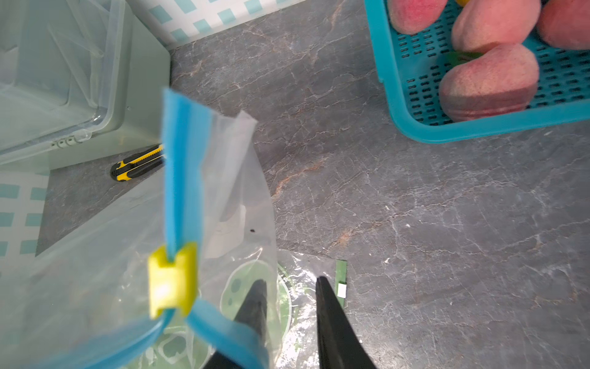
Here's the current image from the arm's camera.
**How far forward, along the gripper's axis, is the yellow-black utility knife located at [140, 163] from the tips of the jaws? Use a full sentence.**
The approach-axis offset between the TCP and the yellow-black utility knife located at [140, 163] is 0.299 m.

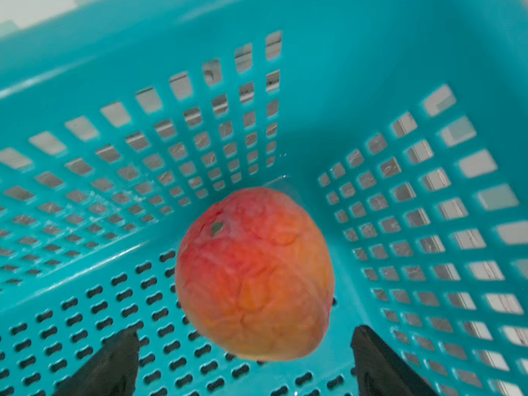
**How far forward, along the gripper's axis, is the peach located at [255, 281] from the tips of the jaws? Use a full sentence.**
The approach-axis offset between the TCP and the peach located at [255, 281] is 0.007 m.

